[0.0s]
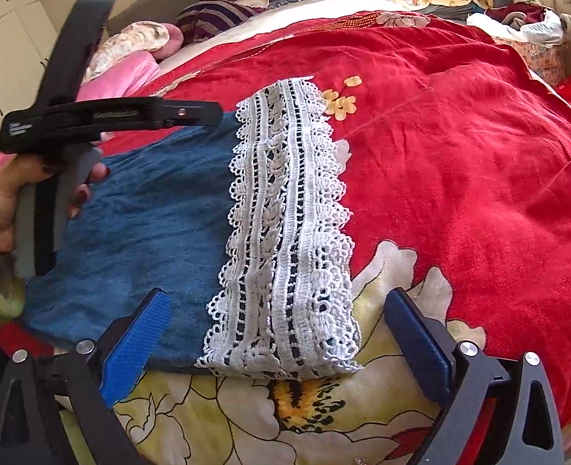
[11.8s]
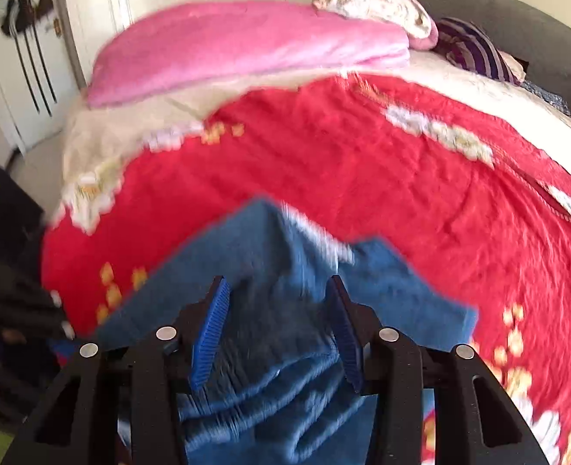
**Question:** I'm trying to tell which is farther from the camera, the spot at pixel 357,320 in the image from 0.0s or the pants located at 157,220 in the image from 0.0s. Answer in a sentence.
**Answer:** The pants located at 157,220 in the image from 0.0s sits farther back.

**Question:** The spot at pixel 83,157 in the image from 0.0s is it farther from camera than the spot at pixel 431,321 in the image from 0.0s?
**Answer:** Yes.

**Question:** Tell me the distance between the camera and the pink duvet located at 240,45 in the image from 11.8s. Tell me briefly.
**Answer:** About 55.1cm.

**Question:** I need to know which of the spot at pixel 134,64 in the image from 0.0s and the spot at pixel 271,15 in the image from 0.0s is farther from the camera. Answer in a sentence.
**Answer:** The spot at pixel 271,15 in the image from 0.0s is further away.

